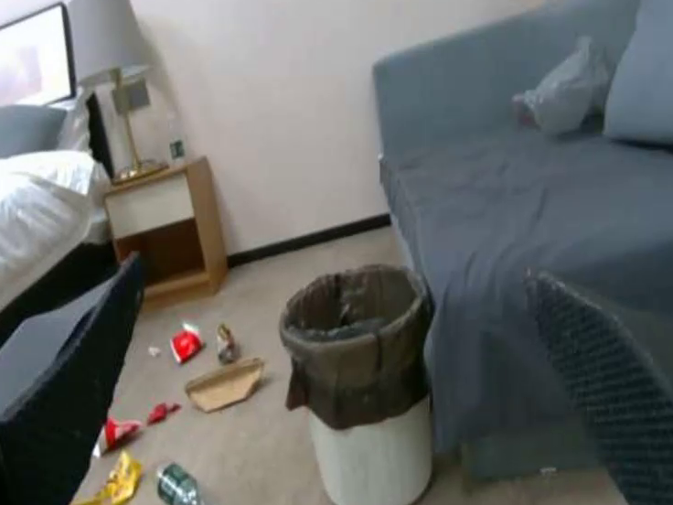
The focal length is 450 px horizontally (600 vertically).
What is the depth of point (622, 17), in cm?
113.4
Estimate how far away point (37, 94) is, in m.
1.924
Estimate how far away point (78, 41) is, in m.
1.761
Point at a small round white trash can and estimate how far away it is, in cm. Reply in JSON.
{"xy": [376, 467], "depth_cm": 68.9}
